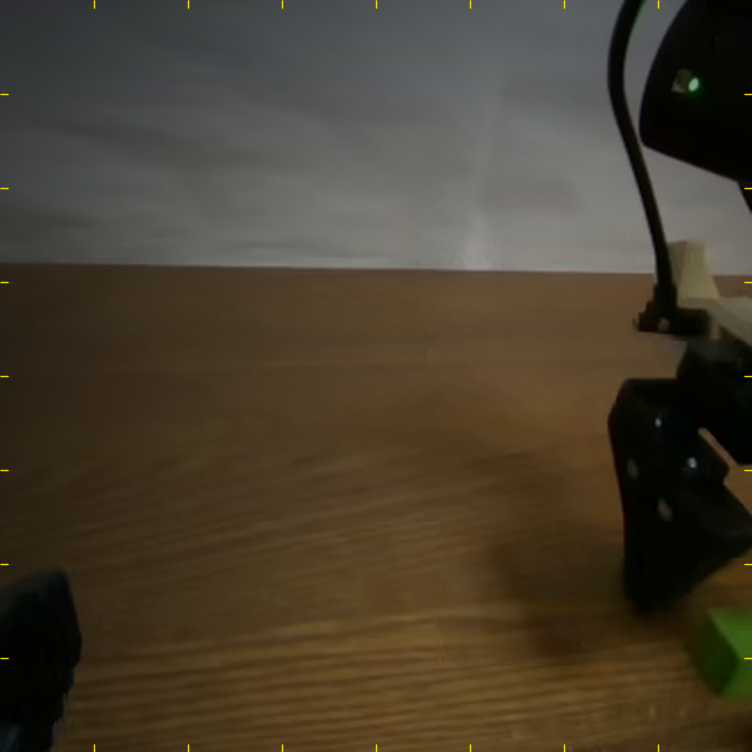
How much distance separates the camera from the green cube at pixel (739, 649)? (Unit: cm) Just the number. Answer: 31
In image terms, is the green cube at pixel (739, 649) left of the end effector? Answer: No.
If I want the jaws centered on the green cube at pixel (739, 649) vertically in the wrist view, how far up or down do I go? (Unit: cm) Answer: 18 down
